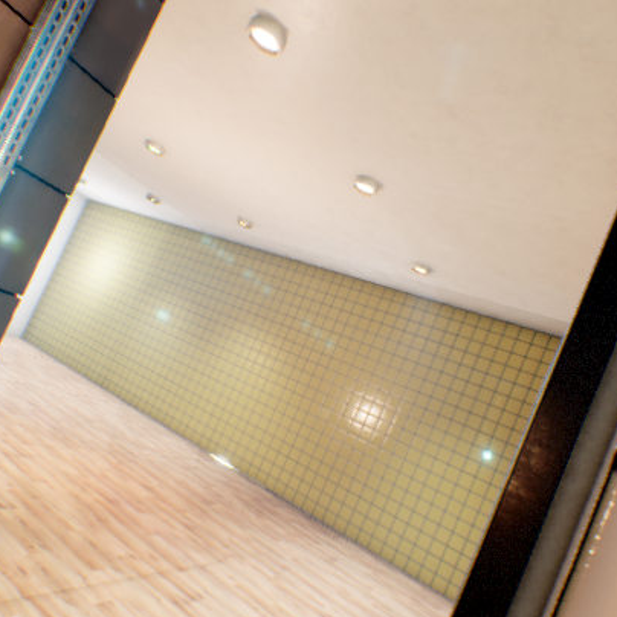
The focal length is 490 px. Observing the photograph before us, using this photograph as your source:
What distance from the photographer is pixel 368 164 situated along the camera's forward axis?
16.5 feet

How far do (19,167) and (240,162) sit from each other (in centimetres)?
434

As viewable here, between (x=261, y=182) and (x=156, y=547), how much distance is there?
4729 mm

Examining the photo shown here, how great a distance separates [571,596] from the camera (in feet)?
1.75

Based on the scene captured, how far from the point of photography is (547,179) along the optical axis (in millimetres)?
3929

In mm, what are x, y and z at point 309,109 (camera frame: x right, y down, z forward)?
(17, -1751, 4558)

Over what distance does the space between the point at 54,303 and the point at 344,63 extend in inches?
496

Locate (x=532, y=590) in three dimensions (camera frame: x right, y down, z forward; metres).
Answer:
(0.41, 0.52, 0.84)

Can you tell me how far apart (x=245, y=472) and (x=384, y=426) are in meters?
2.97

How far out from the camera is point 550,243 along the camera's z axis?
4.88 metres

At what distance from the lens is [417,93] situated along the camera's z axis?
3684 millimetres

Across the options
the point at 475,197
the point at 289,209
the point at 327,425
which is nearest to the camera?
the point at 475,197

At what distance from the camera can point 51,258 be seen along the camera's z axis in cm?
1435

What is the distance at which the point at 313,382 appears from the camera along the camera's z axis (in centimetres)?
929

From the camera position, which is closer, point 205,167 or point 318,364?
point 205,167

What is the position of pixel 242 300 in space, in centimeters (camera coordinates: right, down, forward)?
(-143, -13, 1078)

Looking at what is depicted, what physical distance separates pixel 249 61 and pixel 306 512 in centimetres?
709

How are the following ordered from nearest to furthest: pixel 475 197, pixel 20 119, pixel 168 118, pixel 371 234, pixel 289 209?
pixel 20 119 → pixel 475 197 → pixel 168 118 → pixel 371 234 → pixel 289 209

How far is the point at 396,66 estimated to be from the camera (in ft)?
11.5

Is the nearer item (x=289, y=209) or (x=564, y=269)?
(x=564, y=269)

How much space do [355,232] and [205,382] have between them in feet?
16.9

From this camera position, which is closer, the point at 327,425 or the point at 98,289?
the point at 327,425

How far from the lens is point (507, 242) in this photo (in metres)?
5.27
